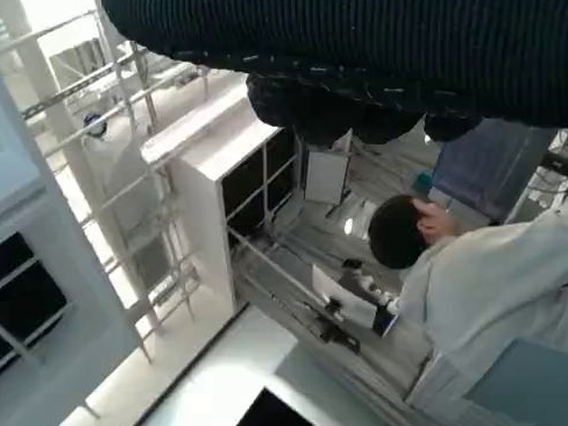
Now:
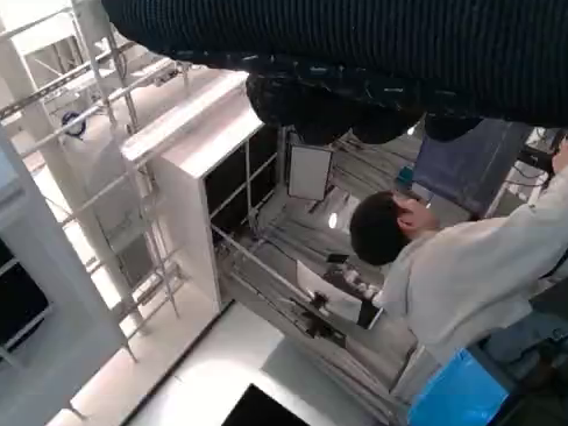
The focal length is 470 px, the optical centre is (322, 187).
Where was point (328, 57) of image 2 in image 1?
on the gripper
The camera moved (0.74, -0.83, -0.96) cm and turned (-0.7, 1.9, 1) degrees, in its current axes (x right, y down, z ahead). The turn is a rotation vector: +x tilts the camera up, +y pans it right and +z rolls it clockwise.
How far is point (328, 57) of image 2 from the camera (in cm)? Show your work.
Match in image 1: it moves with the camera, so can't triangulate
Estimated depth ≈ 7.0 cm
